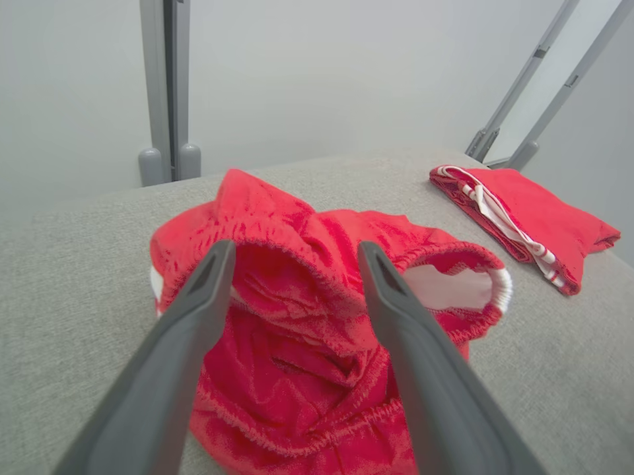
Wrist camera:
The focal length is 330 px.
Q: what depth is pixel [586, 348] at
Report lengths in millimetres. Just the number.
A: 285
Q: From the viewpoint of this shot, is the garment at [294, 323] under 100 mm away? (yes/no)
A: No
Q: Checking: how far is pixel [195, 324] from my camera right now? Report lengths in millimetres. Just the number.
A: 74
Q: how much farther is pixel [208, 146] compared to pixel [513, 306]
Report lengths in millimetres. Just the number.
A: 314
Q: I need the depth offset of pixel [559, 439] relative to pixel [409, 239], please. Report lengths in millimetres. Just the number.
A: 54
Q: How far is pixel [212, 128] located from the garment at [294, 323]? Report lengths in millimetres. Just the number.
A: 534
